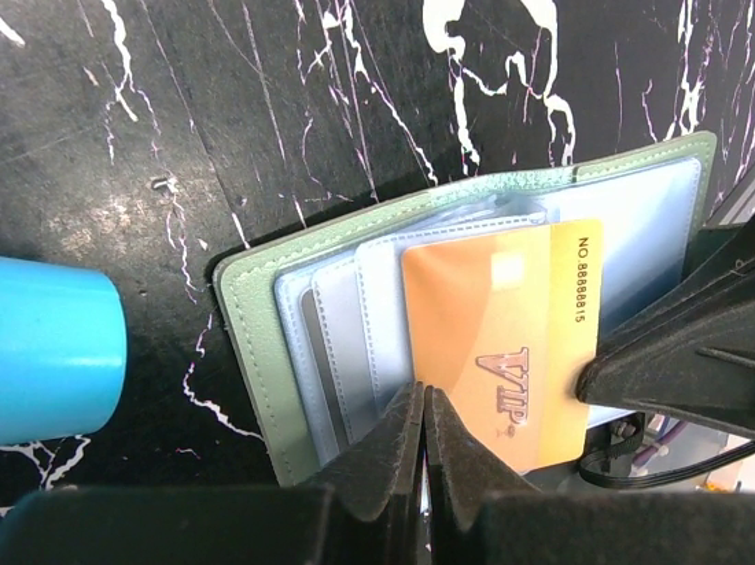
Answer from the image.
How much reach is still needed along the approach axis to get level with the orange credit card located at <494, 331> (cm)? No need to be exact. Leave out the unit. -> 1
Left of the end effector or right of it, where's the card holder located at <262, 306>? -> left
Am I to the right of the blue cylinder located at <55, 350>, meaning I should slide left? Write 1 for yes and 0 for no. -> 1
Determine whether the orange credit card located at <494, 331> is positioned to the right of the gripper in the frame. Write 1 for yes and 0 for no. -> 1
